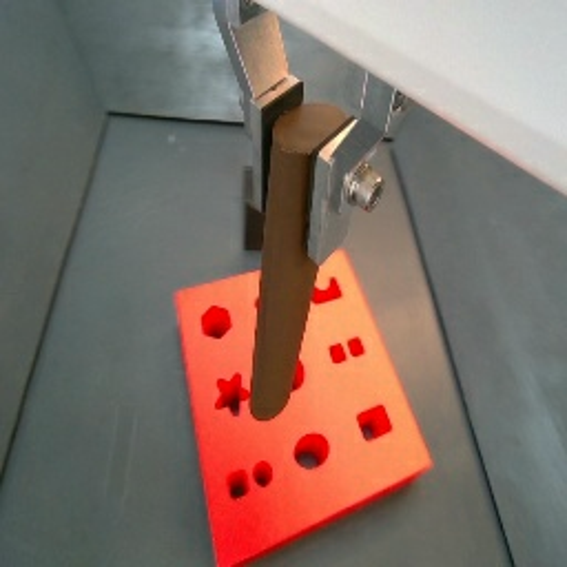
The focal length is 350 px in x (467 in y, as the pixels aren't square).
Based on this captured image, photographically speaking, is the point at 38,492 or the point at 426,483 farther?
the point at 426,483

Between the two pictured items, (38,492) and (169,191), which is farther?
(169,191)

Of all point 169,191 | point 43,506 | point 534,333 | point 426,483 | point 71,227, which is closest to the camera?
point 43,506

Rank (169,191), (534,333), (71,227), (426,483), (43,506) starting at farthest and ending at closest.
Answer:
(169,191)
(71,227)
(534,333)
(426,483)
(43,506)

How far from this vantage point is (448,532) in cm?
37.5

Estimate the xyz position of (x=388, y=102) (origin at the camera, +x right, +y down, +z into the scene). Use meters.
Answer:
(0.030, -0.037, 0.093)

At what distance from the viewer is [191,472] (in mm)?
373

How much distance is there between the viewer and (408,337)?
19.10 inches

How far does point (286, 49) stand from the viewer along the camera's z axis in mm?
649

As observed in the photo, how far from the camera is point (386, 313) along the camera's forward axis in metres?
0.501

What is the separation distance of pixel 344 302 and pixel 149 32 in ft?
1.692

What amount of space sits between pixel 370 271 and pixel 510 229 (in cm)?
19.6

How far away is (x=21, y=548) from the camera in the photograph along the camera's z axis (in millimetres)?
326

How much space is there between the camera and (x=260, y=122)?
0.124 metres

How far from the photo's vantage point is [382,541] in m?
0.364

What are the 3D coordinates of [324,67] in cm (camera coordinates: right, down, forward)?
(9.1, -31.2, 65.8)

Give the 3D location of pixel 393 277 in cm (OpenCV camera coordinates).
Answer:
(17.8, -0.9, 53.2)

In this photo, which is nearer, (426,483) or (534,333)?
(426,483)

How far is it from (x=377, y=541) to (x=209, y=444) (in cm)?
19.5

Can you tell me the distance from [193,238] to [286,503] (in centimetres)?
31.7

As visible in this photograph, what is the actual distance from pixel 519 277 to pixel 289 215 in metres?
0.455

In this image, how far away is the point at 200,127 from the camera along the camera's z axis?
64.5cm

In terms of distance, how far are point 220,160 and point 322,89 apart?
22.8 cm
